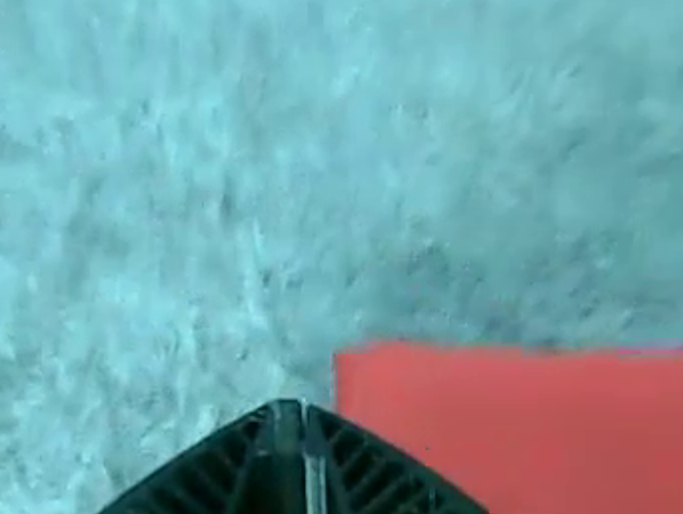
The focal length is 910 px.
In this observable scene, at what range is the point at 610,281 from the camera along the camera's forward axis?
6.24 inches

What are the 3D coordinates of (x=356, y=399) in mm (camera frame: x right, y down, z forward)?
(3, 24, 154)

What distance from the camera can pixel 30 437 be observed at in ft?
0.487

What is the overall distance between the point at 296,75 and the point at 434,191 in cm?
3.0

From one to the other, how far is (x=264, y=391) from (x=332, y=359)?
0.013m

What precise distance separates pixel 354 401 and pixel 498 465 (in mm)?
29

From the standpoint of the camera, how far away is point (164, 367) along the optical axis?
151 millimetres

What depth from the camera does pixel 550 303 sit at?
158 mm

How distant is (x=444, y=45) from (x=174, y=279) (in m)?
0.060

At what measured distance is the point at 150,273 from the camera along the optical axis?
0.493 feet

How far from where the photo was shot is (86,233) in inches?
5.87

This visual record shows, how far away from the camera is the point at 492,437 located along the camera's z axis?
160 millimetres

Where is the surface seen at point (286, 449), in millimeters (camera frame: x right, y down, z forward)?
(-7, 25, 118)

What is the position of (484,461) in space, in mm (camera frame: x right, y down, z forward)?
(25, 36, 160)

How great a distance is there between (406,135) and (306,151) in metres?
0.017

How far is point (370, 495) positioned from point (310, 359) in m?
0.048

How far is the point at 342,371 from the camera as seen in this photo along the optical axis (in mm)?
154

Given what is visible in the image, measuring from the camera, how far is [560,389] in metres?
0.159
